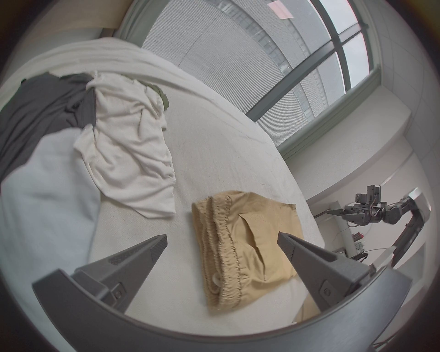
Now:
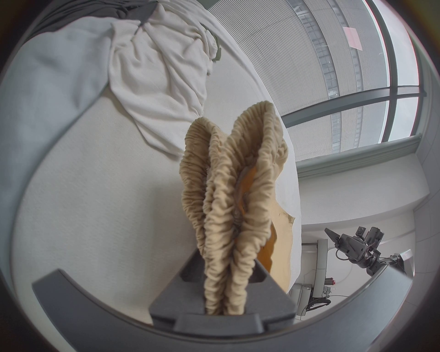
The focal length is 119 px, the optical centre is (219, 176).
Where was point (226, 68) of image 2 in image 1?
[177, 108]
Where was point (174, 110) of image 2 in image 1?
[154, 185]
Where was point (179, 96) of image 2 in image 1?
[152, 173]
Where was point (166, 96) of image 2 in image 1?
[142, 177]
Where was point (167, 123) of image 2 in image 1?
[153, 197]
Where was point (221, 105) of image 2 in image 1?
[185, 150]
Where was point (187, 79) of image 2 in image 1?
[151, 156]
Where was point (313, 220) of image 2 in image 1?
[317, 190]
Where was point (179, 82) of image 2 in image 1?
[147, 163]
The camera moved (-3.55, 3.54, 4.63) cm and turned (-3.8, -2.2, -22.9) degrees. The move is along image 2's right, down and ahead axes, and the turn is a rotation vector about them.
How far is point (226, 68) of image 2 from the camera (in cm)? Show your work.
In image 1: (177, 108)
Lens distortion: too large to triangulate
Estimated depth: about 25.4 cm
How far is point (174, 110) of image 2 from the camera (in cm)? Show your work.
In image 1: (154, 185)
Lens distortion: too large to triangulate
Estimated depth: about 10.8 cm
